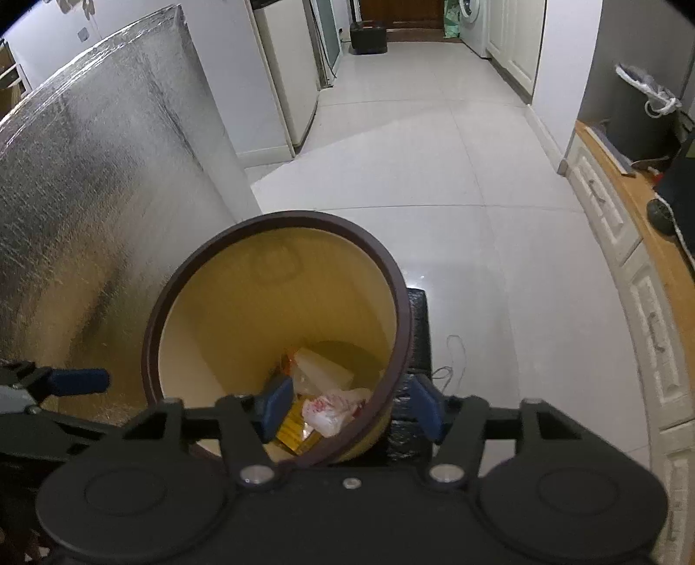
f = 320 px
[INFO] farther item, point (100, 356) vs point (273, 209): Point (273, 209)
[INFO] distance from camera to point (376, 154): 1146 millimeters
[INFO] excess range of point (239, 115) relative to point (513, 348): 292 millimeters
